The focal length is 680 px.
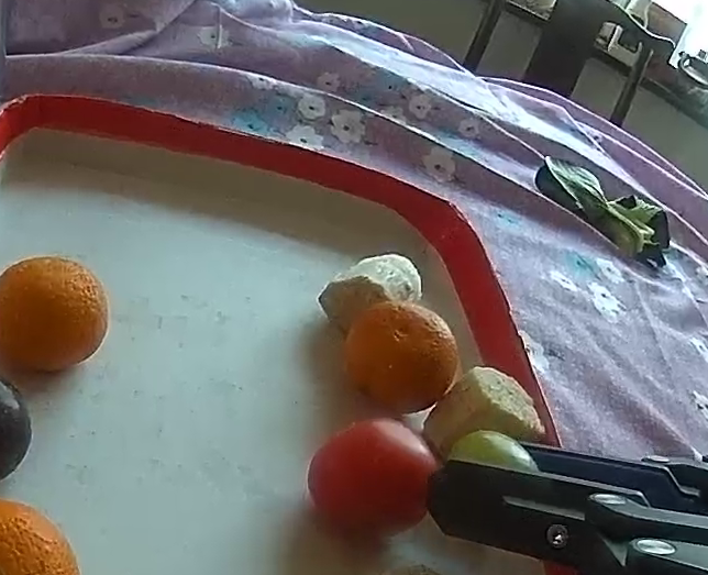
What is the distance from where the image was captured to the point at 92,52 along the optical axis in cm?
38.1

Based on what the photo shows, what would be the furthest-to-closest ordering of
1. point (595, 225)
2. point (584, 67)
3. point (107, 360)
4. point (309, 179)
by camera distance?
1. point (584, 67)
2. point (595, 225)
3. point (309, 179)
4. point (107, 360)

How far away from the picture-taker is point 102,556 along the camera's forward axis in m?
0.140

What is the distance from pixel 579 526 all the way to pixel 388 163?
0.324 m

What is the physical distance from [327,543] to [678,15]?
6.149ft

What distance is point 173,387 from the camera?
194mm

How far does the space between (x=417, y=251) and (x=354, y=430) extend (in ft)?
0.521

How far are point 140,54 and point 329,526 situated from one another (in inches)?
13.49

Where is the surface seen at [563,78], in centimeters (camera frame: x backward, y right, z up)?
(-152.3, 51.0, 51.9)

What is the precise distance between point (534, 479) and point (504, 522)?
0.012m

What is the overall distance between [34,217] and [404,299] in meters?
0.142

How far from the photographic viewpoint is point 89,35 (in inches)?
15.65

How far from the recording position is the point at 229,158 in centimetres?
30.1

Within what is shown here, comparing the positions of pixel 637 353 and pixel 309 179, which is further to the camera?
pixel 637 353

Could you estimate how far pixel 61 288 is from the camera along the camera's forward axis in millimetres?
173

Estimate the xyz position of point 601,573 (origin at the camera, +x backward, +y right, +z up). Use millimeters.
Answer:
(-113, 49, -49)

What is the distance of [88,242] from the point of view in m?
0.238

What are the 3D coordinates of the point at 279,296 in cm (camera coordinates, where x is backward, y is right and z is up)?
(-25.3, -2.7, -0.3)

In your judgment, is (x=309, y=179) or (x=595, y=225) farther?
(x=595, y=225)

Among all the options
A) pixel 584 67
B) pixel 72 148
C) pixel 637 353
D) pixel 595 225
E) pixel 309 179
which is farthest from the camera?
pixel 584 67

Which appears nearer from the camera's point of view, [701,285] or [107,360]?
[107,360]

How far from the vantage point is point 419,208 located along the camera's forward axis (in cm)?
32.2

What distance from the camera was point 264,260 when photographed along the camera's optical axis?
269 millimetres
